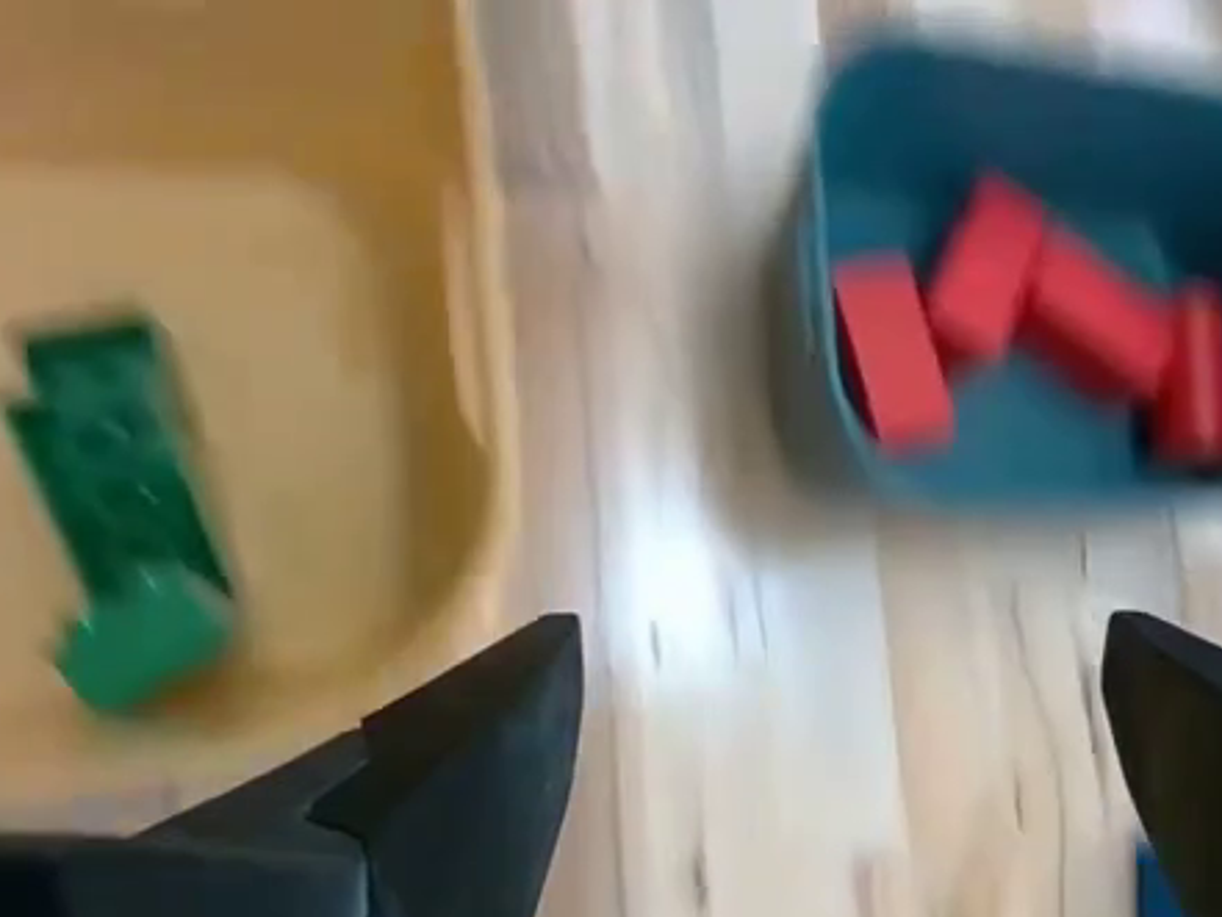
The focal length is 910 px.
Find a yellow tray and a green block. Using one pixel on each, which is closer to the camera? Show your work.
Yellow tray: at (203, 162), depth ~ 26.9 cm
Green block: at (156, 633), depth ~ 20.6 cm
Comparison: 20.6 < 26.9
Closer to the camera: green block
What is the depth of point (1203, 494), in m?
0.306
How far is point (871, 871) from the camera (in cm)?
29.9
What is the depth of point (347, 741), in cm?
7.4
